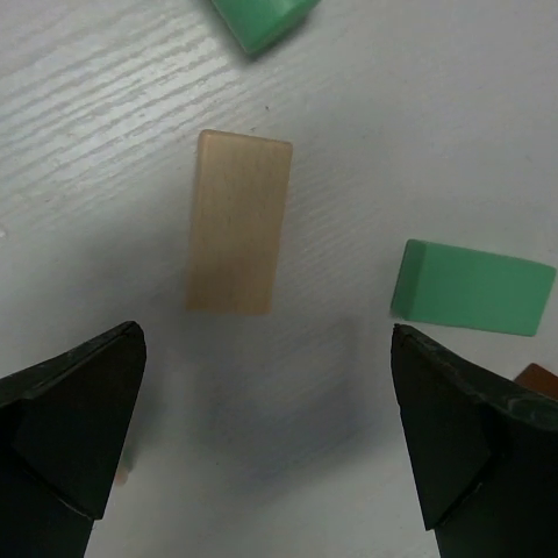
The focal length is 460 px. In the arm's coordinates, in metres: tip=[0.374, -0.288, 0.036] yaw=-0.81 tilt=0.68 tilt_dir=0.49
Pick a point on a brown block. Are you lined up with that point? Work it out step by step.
Brown block: pixel (242, 177)
Going straight down, the gripper lands at: (255, 314)
Error right in the image ≈ -0.005 m
Error up in the image ≈ 0.050 m
Image right, in the arm's axes = (cos(yaw), sin(yaw)) = (cos(-0.81), sin(-0.81)) = (0.689, -0.724)
Image up, in the arm's axes = (-sin(yaw), cos(yaw)) = (0.724, 0.689)
Move = error right * image right + error up * image up = -0.005 * (0.689, -0.724) + 0.050 * (0.724, 0.689) = (0.033, 0.038) m
Goal = tip + move = (0.374, -0.288) + (0.033, 0.038) = (0.407, -0.250) m
Distance to move = sqrt(0.033^2 + 0.038^2) = 0.050 m
Lined up (within 0.02 m)? 0.050 >= 0.02, so no
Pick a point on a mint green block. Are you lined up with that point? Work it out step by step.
Mint green block: pixel (449, 285)
Going straight down, the gripper lands at: (255, 314)
Error right in the image ≈ 0.071 m
Error up in the image ≈ 0.011 m
Image right, in the arm's axes = (cos(yaw), sin(yaw)) = (cos(-0.81), sin(-0.81)) = (0.689, -0.724)
Image up, in the arm's axes = (-sin(yaw), cos(yaw)) = (0.724, 0.689)
Move = error right * image right + error up * image up = 0.071 * (0.689, -0.724) + 0.011 * (0.724, 0.689) = (0.057, -0.044) m
Goal = tip + move = (0.374, -0.288) + (0.057, -0.044) = (0.431, -0.332) m
Distance to move = sqrt(0.057^2 + (-0.044)^2) = 0.072 m
Lined up (within 0.02 m)? 0.072 >= 0.02, so no
